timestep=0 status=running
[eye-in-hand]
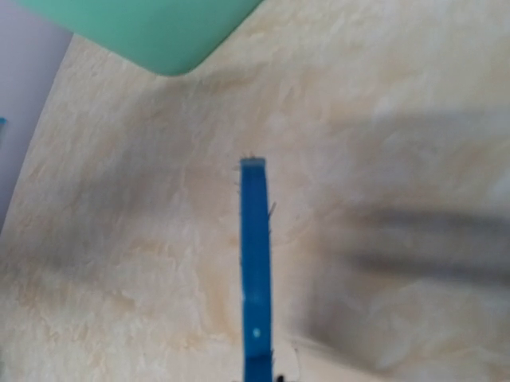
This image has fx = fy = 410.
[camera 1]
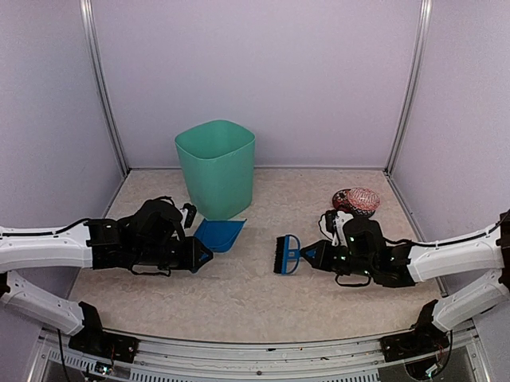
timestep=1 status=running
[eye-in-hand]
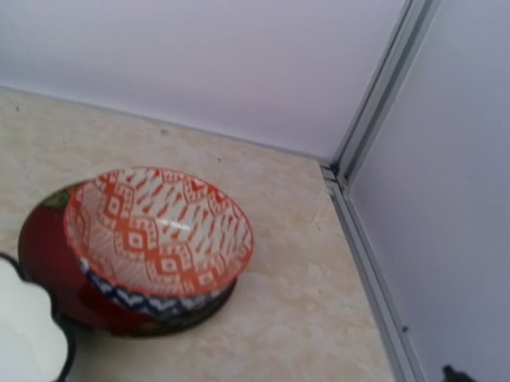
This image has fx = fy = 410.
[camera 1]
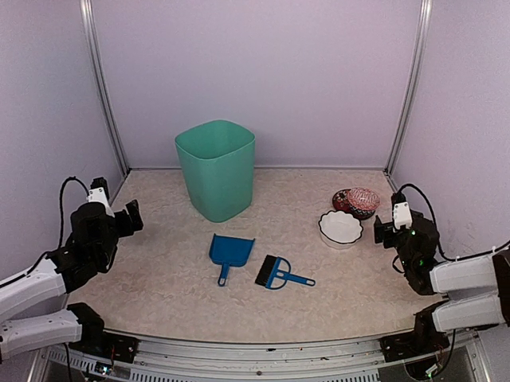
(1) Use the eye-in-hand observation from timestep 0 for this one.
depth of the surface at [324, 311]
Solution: About 204 mm
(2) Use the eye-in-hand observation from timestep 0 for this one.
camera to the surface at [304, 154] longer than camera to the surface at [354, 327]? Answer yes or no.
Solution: Yes
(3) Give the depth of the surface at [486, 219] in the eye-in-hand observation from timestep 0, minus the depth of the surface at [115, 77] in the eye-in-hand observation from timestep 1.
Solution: -316 mm
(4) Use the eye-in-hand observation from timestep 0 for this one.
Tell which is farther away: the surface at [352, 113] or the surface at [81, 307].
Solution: The surface at [81, 307]
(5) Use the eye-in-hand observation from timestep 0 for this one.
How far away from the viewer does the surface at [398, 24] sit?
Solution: About 232 mm
